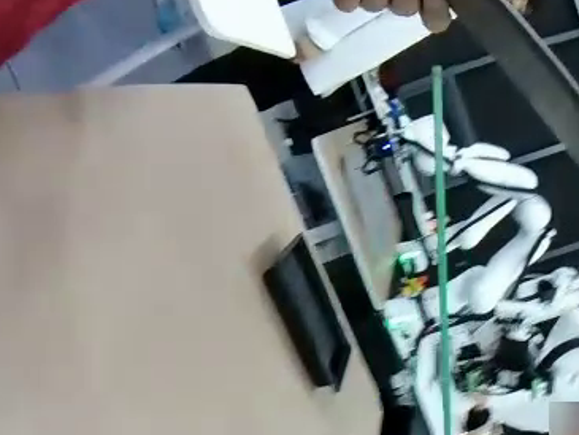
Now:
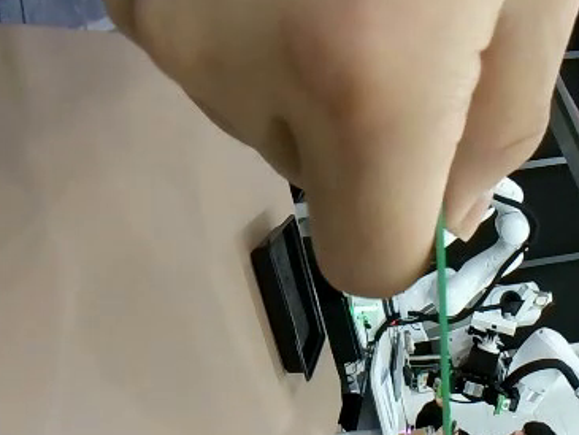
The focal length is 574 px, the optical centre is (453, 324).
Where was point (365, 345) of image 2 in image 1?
[406, 355]
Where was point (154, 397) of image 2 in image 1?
[174, 424]
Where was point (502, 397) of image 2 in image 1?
[536, 382]
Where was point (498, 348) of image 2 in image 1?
[528, 334]
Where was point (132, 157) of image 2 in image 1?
[122, 201]
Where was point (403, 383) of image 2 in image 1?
[453, 385]
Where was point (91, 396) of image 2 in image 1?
[107, 429]
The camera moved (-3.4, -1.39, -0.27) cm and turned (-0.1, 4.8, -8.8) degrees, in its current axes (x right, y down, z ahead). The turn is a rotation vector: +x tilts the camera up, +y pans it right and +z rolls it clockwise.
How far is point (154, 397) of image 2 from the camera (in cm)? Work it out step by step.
Match in image 1: (174, 424)
Lens distortion: too large to triangulate
Estimated depth ≈ 37.6 cm
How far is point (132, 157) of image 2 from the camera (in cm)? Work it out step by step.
Match in image 1: (122, 201)
Lens distortion: too large to triangulate
Estimated depth ≈ 37.9 cm
